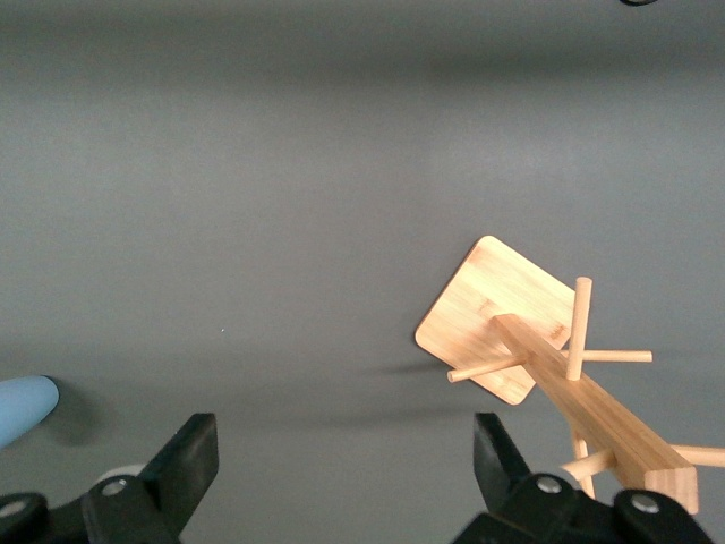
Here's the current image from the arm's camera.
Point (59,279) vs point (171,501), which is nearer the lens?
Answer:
Point (171,501).
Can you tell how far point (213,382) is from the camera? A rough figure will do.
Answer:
Roughly 0.57 meters.
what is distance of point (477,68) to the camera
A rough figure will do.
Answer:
Roughly 0.51 meters.
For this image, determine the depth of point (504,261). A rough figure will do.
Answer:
Roughly 0.53 meters.
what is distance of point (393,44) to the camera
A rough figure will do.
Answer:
Roughly 0.51 meters.
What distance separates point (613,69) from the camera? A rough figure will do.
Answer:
Roughly 0.51 meters.
